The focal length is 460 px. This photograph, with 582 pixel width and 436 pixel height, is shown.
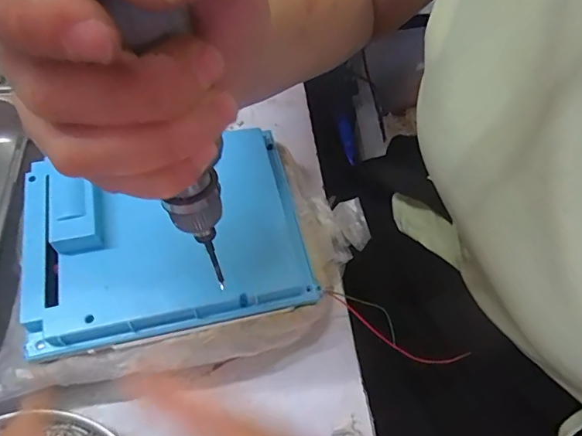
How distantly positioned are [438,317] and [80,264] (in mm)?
347

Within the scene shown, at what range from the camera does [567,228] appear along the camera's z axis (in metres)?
0.21

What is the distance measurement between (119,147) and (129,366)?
16.3cm

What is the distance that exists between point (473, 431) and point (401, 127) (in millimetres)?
773

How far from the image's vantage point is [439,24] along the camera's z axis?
0.849 feet

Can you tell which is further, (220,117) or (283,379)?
(283,379)

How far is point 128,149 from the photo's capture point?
13.1cm

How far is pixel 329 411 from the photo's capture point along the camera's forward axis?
28.0 cm

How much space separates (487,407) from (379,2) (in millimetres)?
340

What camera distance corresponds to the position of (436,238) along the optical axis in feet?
1.25

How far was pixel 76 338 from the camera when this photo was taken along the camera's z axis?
24.5 cm

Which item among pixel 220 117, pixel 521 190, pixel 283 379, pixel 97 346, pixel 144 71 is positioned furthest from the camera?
pixel 283 379

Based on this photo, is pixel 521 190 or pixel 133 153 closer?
pixel 133 153

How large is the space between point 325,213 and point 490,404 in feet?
0.77

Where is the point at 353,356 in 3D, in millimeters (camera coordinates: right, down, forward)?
(40, 90, 299)

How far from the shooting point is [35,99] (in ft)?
0.38

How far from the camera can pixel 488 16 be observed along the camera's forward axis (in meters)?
0.23

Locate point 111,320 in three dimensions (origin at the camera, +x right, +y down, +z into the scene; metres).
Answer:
(-0.095, 0.054, 0.245)

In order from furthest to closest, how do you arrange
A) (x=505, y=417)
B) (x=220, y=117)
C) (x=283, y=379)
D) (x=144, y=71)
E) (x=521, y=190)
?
1. (x=505, y=417)
2. (x=283, y=379)
3. (x=521, y=190)
4. (x=220, y=117)
5. (x=144, y=71)

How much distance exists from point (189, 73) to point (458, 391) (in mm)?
391

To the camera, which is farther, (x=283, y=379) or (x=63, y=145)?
(x=283, y=379)

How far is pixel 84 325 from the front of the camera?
24.3 cm

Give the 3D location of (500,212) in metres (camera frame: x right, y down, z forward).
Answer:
(0.108, -0.003, 0.239)
